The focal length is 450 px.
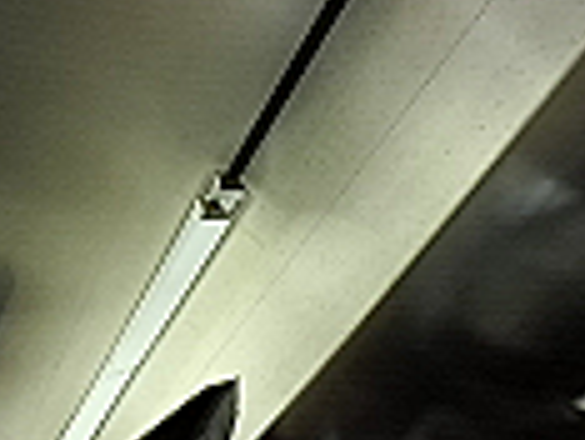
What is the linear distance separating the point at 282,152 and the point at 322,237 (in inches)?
6.80

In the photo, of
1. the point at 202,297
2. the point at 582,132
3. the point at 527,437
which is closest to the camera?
the point at 582,132

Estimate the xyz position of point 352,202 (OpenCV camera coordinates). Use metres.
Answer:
(0.106, -0.031, 0.792)

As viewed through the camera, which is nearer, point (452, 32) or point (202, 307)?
point (452, 32)

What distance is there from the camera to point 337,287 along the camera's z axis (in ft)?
2.77

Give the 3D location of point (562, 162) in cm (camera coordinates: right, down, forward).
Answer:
(10.7, -2.3, 17.3)

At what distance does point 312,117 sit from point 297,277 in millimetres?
310

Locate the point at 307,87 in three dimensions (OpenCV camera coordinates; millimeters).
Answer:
(26, -225, 768)

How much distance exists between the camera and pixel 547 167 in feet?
0.57

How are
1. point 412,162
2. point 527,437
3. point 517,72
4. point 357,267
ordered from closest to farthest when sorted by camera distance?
point 527,437 < point 517,72 < point 412,162 < point 357,267

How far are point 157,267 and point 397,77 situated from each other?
1.678ft

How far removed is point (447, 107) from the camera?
676mm

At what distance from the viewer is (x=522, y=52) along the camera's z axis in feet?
2.00

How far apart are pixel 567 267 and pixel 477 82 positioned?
54.8cm

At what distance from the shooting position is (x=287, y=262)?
0.90 metres

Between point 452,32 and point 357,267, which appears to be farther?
point 357,267

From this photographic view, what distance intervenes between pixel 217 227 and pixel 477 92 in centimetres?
45.7

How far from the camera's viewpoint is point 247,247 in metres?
0.94

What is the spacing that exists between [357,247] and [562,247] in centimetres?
63.7

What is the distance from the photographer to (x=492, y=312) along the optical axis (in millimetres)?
197

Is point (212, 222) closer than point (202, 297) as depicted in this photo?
Yes

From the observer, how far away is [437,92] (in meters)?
0.68

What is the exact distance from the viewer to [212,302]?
1.01m
